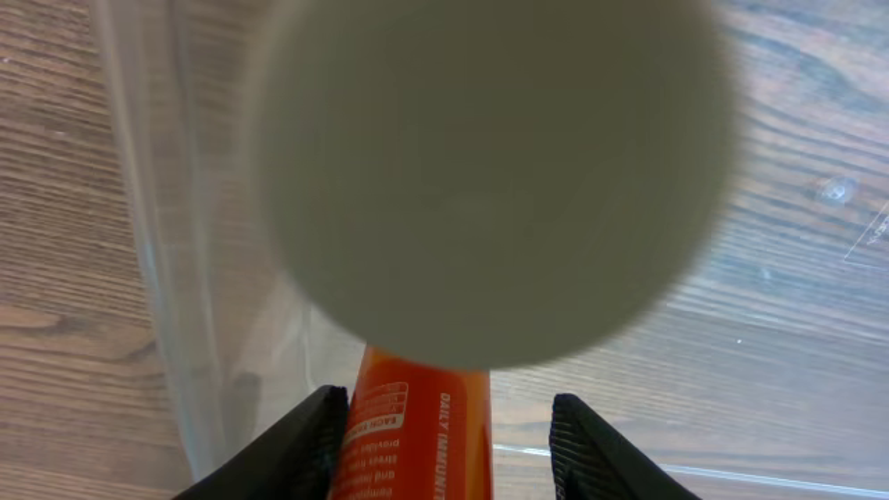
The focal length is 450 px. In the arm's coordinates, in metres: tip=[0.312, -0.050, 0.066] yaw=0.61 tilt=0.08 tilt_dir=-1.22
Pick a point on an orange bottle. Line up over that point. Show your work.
Orange bottle: at (416, 431)
Spot straight below the gripper: (449, 241)
Offset right in the picture ≈ -0.004 m
Offset up in the picture ≈ 0.013 m, ignoring height (the point only appears below the landing spot because of the viewpoint)
Picture right, in the arm's axes = (cos(yaw), sin(yaw)) = (cos(0.61), sin(0.61)) = (0.820, 0.573)
Picture up, in the arm's axes = (-sin(yaw), cos(yaw)) = (-0.573, 0.820)
Move = offset right × picture right + offset up × picture up = -0.004 × (0.820, 0.573) + 0.013 × (-0.573, 0.820) = (-0.011, 0.008) m
Target = tip + move = (0.312, -0.050) + (-0.011, 0.008) = (0.301, -0.042) m
Distance to move = √((-0.011)² + 0.008²) = 0.014 m
Lined up already (within 0.02 m)? 0.014 < 0.02, so yes
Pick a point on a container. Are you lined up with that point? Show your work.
Container: at (168, 278)
Spot straight below the gripper: (449, 241)
Offset right in the picture ≈ -0.107 m
Offset up in the picture ≈ -0.020 m
Picture right, in the arm's axes = (cos(yaw), sin(yaw)) = (cos(0.61), sin(0.61)) = (0.820, 0.573)
Picture up, in the arm's axes = (-sin(yaw), cos(yaw)) = (-0.573, 0.820)
Move = offset right × picture right + offset up × picture up = -0.107 × (0.820, 0.573) + (-0.020) × (-0.573, 0.820) = (-0.076, -0.078) m
Target = tip + move = (0.312, -0.050) + (-0.076, -0.078) = (0.236, -0.128) m
Distance to move = √((-0.076)² + (-0.078)²) = 0.109 m
Lined up (within 0.02 m)? 0.109 ≥ 0.02, so no
